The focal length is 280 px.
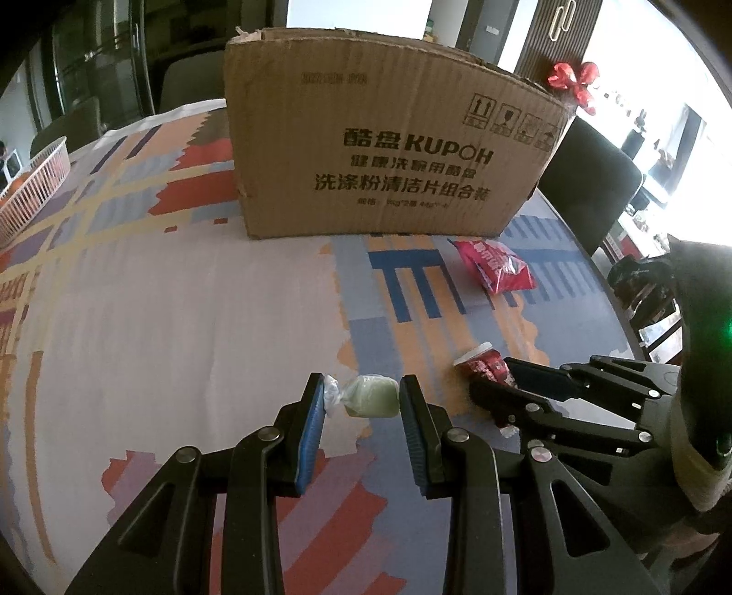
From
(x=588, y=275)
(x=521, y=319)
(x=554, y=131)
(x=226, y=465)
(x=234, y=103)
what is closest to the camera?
(x=226, y=465)

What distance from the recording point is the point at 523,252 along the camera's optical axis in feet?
0.811

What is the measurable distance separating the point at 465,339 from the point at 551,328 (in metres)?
0.093

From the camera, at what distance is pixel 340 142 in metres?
0.143

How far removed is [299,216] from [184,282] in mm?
100

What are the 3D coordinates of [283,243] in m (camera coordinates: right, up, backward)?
(-0.061, 0.052, -0.207)

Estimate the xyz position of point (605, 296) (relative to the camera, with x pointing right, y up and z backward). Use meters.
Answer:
(0.286, 0.017, -0.241)

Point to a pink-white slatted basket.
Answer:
(34, 183)

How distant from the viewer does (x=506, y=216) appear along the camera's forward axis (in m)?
0.219

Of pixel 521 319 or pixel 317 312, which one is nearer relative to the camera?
pixel 317 312

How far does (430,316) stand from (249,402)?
5.14 inches

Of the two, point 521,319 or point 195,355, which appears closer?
point 195,355

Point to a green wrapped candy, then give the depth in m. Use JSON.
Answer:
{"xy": [372, 396], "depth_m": 0.120}

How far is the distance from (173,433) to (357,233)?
19.6 cm

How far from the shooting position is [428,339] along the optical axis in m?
0.182

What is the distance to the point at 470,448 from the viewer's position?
0.069m

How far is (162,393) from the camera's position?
13.7cm

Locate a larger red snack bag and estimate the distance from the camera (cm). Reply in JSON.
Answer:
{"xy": [497, 266], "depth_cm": 18.3}

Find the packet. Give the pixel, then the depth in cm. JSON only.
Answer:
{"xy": [483, 366], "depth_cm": 15.7}

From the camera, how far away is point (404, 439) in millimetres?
147

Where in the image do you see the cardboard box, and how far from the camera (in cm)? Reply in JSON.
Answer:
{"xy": [389, 137], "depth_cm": 14.4}

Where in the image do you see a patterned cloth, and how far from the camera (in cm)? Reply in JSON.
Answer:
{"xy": [160, 298], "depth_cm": 16.9}

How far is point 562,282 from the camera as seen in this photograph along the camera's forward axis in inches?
9.29
